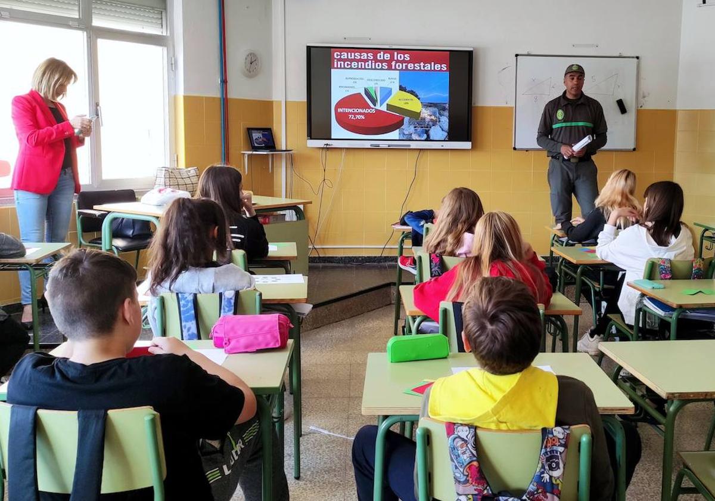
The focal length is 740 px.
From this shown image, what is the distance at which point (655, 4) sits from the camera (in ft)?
23.9

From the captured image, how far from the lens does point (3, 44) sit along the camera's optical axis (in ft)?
18.1

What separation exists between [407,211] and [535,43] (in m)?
2.06

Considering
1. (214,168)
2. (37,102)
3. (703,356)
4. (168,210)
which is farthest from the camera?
(37,102)

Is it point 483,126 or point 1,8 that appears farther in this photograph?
point 483,126

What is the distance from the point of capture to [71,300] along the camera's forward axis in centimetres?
163

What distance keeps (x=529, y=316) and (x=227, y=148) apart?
18.6ft

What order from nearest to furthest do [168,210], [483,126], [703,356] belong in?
[703,356] → [168,210] → [483,126]

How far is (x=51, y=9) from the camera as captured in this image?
5.82 meters

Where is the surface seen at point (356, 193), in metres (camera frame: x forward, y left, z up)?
(7.43, 0.01, 0.57)

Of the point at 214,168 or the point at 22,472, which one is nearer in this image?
the point at 22,472

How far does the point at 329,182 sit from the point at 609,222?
11.0 feet

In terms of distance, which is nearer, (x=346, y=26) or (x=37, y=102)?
(x=37, y=102)

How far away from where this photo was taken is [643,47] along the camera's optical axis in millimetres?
7324

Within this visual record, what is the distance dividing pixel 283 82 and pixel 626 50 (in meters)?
3.40

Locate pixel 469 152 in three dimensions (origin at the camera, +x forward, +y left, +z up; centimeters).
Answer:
(740, -112, 98)

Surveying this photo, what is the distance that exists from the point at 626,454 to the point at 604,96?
5898 millimetres

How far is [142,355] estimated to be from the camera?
171cm

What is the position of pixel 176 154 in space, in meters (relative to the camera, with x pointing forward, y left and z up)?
(6.92, 1.69, 0.90)

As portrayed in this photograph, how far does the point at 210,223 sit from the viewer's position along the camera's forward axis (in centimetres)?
289

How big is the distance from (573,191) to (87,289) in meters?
5.62

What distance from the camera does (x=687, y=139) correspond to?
7.38 m

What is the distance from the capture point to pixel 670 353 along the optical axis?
7.72 feet
